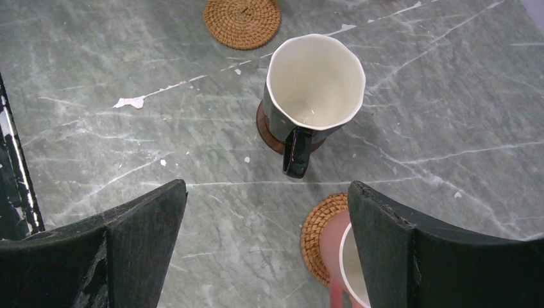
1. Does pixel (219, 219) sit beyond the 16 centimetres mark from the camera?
yes
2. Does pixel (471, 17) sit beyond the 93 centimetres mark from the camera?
no
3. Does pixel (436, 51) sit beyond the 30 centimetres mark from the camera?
yes
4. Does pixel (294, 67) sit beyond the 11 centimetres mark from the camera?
yes
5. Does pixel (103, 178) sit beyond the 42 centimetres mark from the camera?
no
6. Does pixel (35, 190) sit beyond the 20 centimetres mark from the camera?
yes
